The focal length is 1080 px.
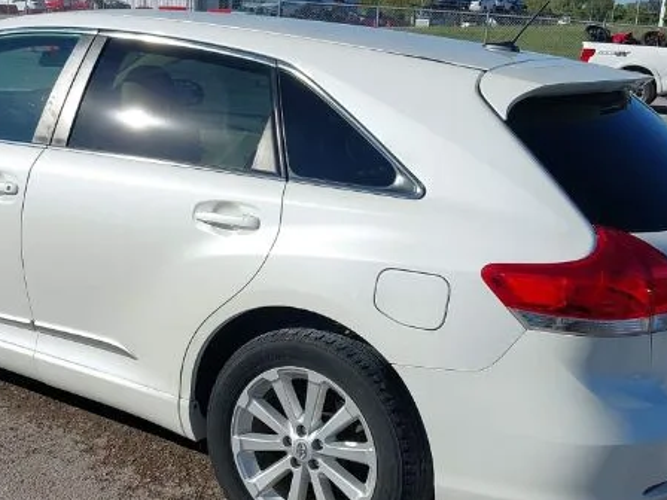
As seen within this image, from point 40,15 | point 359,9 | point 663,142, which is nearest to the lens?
point 663,142

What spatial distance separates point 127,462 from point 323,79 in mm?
1668

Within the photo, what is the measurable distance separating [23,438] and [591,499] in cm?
229

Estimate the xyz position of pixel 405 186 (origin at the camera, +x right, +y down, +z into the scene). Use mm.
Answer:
(216, -190, 3278)

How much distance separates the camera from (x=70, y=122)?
3999 millimetres

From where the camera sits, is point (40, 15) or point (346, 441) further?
point (40, 15)

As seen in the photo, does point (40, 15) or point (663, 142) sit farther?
point (40, 15)

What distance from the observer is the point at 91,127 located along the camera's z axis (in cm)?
396

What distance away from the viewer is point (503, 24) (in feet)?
113

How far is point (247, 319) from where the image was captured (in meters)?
3.52

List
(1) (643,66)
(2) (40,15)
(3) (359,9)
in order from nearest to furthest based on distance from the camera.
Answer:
(2) (40,15) → (1) (643,66) → (3) (359,9)

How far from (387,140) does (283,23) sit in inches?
39.4

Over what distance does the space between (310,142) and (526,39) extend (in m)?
34.7

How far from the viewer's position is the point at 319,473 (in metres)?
3.40

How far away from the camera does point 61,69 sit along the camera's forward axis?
4.15 metres

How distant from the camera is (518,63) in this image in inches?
145

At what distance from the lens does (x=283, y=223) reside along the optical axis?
3.38m

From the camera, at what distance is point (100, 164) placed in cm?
385

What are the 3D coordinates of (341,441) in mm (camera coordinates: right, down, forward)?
(25, 594, 3351)

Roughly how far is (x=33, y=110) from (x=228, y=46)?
883mm

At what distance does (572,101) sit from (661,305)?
0.82 meters

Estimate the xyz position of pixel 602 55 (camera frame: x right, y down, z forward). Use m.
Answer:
(5.17, -3.74, 21.21)

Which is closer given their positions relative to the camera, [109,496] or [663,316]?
[663,316]
